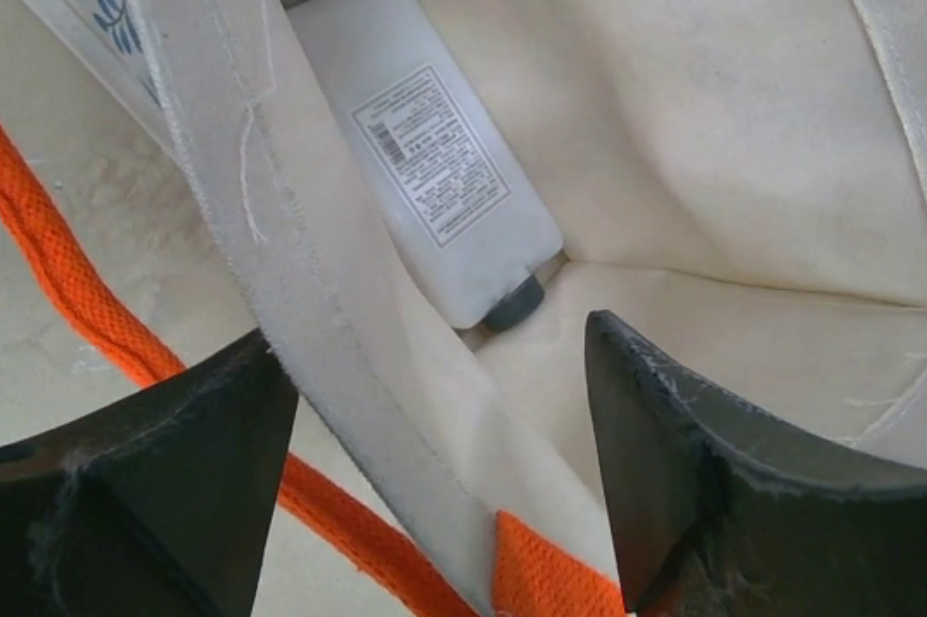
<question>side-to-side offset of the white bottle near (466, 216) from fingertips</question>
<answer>2 mm to the right</answer>
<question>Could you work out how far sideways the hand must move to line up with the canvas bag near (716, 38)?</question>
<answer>82 mm to the right</answer>
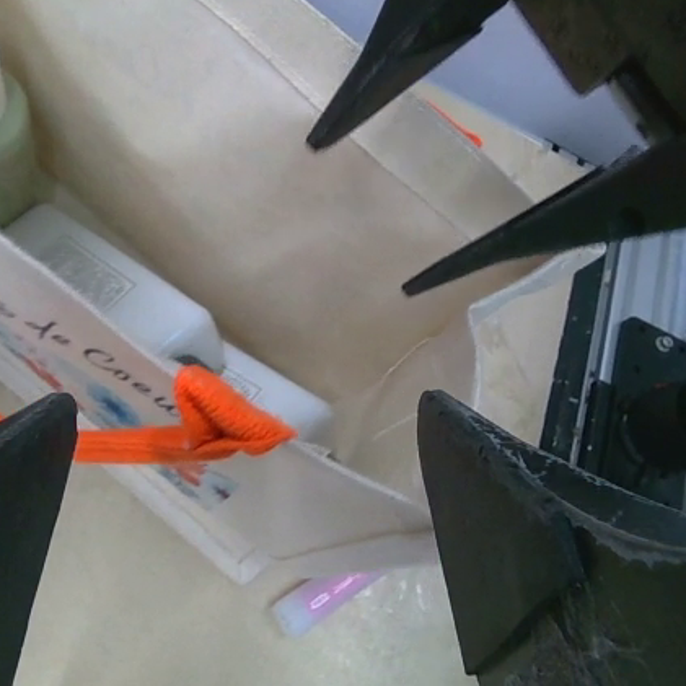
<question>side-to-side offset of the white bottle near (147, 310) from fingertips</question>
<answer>61 mm to the left</answer>
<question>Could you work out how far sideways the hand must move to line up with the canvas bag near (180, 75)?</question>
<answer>38 mm to the left</answer>
